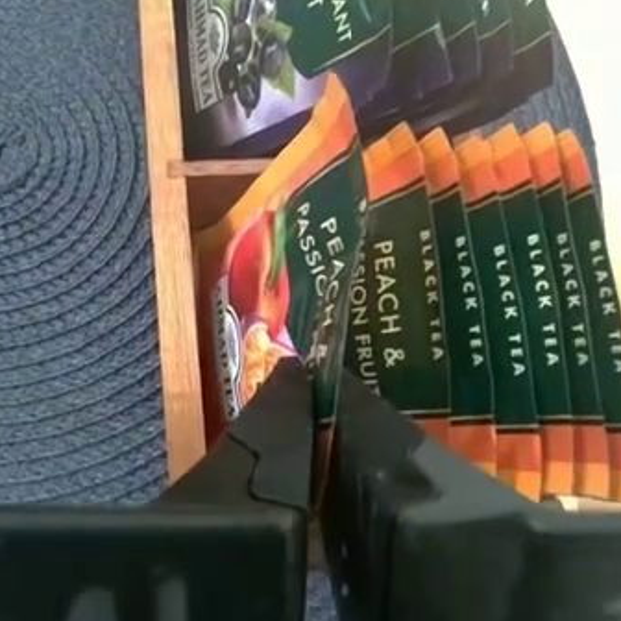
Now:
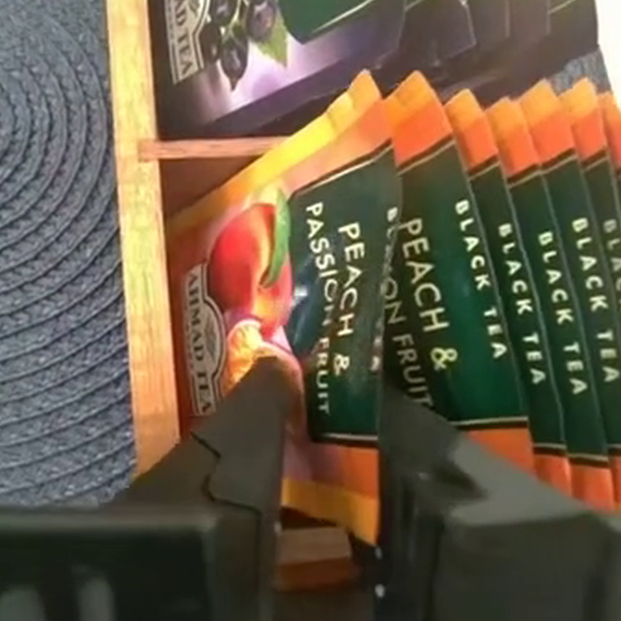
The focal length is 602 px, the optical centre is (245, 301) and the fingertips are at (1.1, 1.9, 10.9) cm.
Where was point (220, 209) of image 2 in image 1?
[238, 223]
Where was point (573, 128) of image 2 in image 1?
[532, 162]
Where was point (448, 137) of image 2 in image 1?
[419, 170]
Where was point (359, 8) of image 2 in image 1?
[354, 50]
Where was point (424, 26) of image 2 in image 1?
[407, 67]
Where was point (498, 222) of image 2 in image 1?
[454, 235]
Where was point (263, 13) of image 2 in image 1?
[273, 54]
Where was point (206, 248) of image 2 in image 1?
[227, 260]
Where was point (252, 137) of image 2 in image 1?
[264, 157]
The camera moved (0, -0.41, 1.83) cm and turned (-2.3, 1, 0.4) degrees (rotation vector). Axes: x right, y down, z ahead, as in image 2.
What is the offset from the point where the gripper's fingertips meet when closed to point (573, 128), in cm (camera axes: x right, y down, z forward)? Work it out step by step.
Same point in image 1: (532, 162)
Lens distortion: small
With the camera's turn undone = (532, 162) rotated by (2.3, -1, -0.4) degrees = (521, 136)
Shift in x = 521 − 573 = -52 px
Pixels from centre = 521 − 245 = 276 px
Depth = (focal length × move right − pixels from centre × move ahead) / shift = (602 × 0 − 276 × 1.83) / (-52) = (0 − 505.08) / (-52) = -505.08 / (-52) = 9.7 cm
Right of the camera = (x − centre x) × depth / focal length = (573 − 245) × 9.7 / 602 = 5.3 cm
Down from the camera = (y − centre y) × depth / focal length = (128 − 301) × 9.7 / 602 = -2.8 cm
Offset = (right, down, depth) − fingertips = (5.3, -2.8, 9.7) − (1.1, 1.9, 10.9) = (4.2, -4.7, -1.2) cm
Would the fingertips close on that exact spot? no
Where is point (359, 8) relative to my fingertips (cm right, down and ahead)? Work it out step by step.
Same point in image 1: (354, 50)
Lens distortion: small
With the camera's turn undone = (354, 50) rotated by (2.3, -1, -0.4) degrees = (343, 21)
Shift in x = 343 − 359 = -16 px
Pixels from centre = 343 − 245 = 98 px
Depth = (focal length × move right − pixels from centre × move ahead) / shift = (602 × 0 − 98 × 1.83) / (-16) = (0 − 179.34) / (-16) = -179.34 / (-16) = 11.2 cm
Right of the camera = (x − centre x) × depth / focal length = (359 − 245) × 11.2 / 602 = 2.1 cm
Down from the camera = (y − centre y) × depth / focal length = (8 − 301) × 11.2 / 602 = -5.5 cm
Offset = (right, down, depth) − fingertips = (2.1, -5.5, 11.2) − (1.1, 1.9, 10.9) = (1.0, -7.4, 0.3) cm
Would the fingertips close on that exact spot? no
